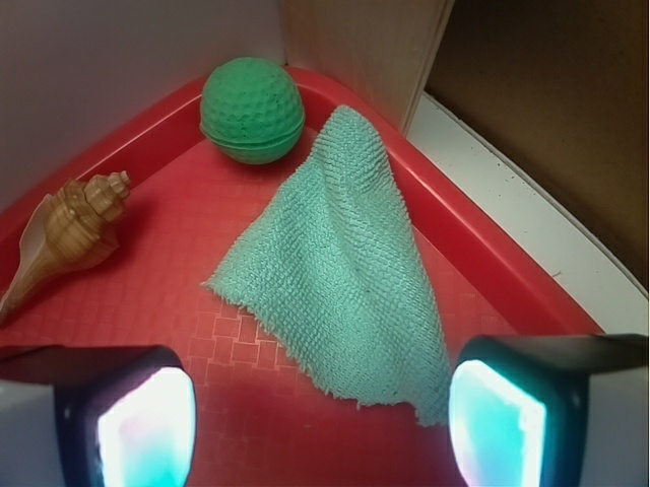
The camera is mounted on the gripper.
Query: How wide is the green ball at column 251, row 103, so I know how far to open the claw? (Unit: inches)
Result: 1.6
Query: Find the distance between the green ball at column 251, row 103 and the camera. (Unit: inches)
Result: 4.8
